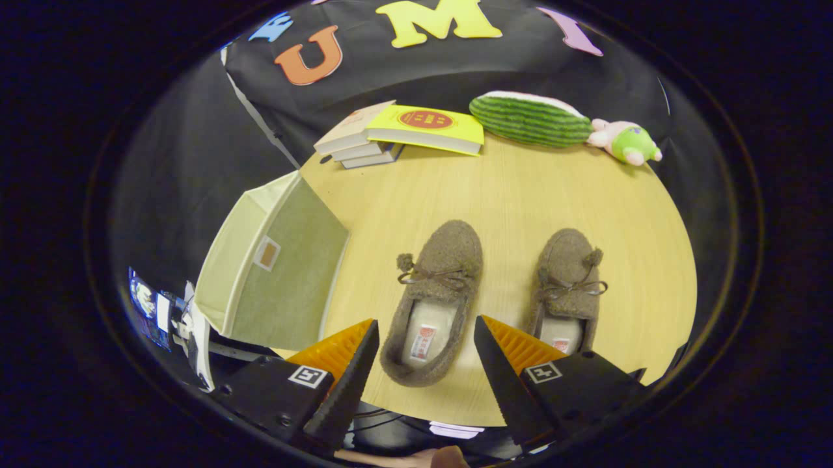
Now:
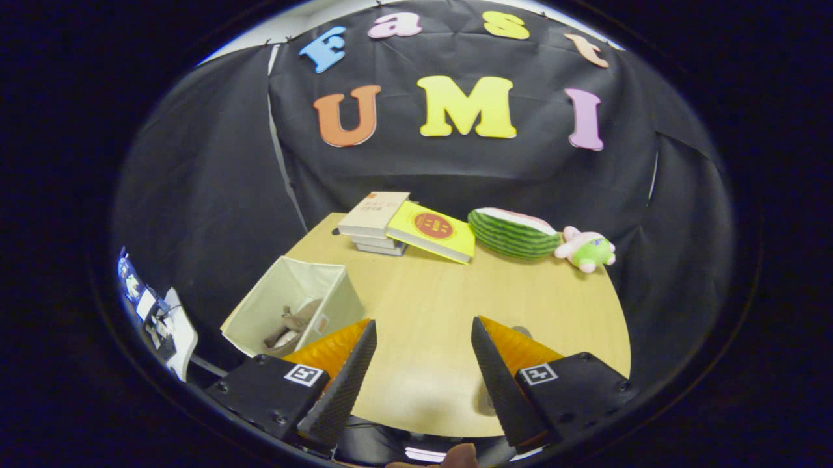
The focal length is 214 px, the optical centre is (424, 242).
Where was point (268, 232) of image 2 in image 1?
hidden
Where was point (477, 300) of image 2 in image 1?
[500, 198]
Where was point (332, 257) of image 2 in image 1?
[317, 183]
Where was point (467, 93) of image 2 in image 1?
[433, 8]
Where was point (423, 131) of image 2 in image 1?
[395, 44]
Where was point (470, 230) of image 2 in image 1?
[475, 120]
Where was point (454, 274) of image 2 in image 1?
[463, 169]
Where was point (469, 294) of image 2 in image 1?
[487, 191]
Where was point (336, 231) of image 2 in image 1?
[324, 159]
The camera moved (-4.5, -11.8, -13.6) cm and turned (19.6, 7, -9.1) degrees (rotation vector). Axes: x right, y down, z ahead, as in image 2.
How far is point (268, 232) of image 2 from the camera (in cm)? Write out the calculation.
Match in image 1: hidden, so can't triangulate
Depth ≈ 95.2 cm
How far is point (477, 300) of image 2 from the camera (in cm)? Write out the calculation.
Match in image 1: (500, 198)
Lens distortion: too large to triangulate
Depth ≈ 51.9 cm
